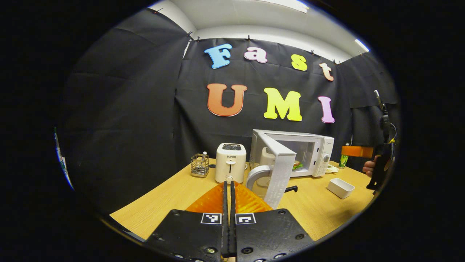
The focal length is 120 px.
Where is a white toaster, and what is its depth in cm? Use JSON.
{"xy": [231, 153], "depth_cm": 38.2}
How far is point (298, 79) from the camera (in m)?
0.796
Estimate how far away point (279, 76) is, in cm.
80.9
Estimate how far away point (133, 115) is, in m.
0.482
